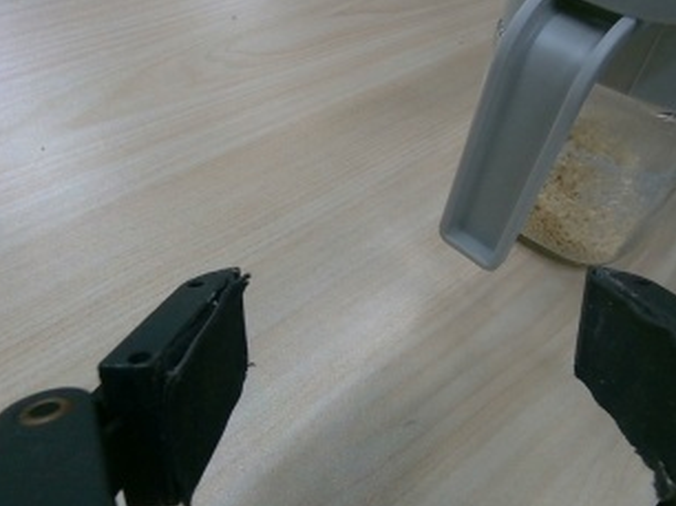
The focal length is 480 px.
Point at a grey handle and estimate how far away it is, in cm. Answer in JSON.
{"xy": [555, 49], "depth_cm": 10.6}
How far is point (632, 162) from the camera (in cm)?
13.9
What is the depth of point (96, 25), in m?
0.25
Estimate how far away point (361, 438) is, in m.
0.13
